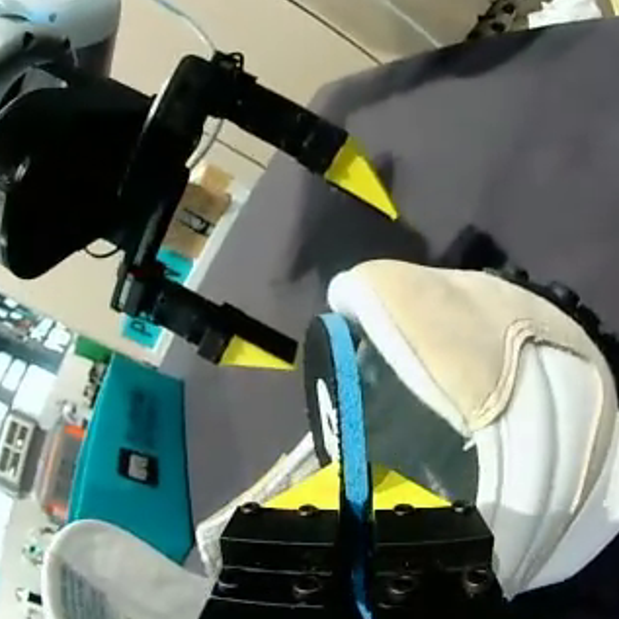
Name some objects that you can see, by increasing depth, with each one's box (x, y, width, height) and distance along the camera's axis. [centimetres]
teal box: [68, 355, 125, 207]; 43.7 cm
cardboard box: [162, 166, 70, 94]; 139.0 cm

